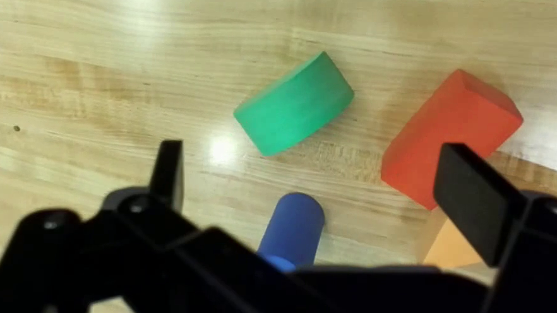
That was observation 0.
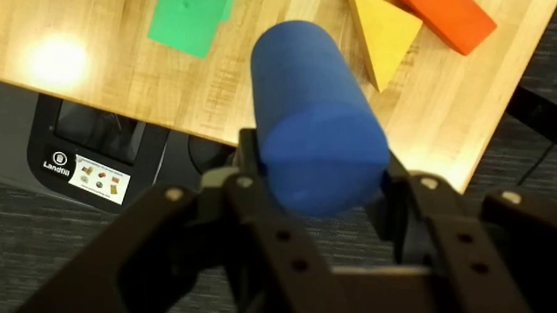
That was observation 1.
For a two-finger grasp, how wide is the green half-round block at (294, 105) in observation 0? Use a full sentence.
The physical width of the green half-round block at (294, 105) in observation 0 comes out to 1.6 inches.

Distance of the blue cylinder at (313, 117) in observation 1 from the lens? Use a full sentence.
The blue cylinder at (313, 117) in observation 1 has a depth from the camera of 5.5 inches.

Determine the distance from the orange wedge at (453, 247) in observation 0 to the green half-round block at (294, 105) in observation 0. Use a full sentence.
The direct distance between the orange wedge at (453, 247) in observation 0 and the green half-round block at (294, 105) in observation 0 works out to 5.1 inches.

